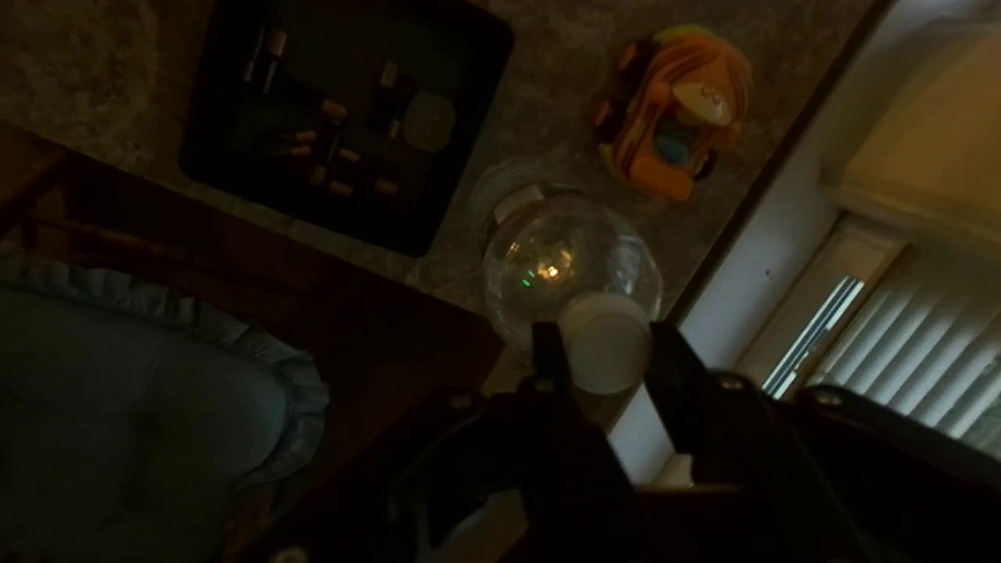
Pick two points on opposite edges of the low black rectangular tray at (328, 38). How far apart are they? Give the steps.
True size ≈ 17.4 cm
Edges: (205, 45), (474, 143)
Apparent size = √((474 - 205)² + (143 - 45)²) = 286 px
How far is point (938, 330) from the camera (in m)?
0.409
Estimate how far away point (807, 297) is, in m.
0.565
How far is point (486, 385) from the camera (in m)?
1.165
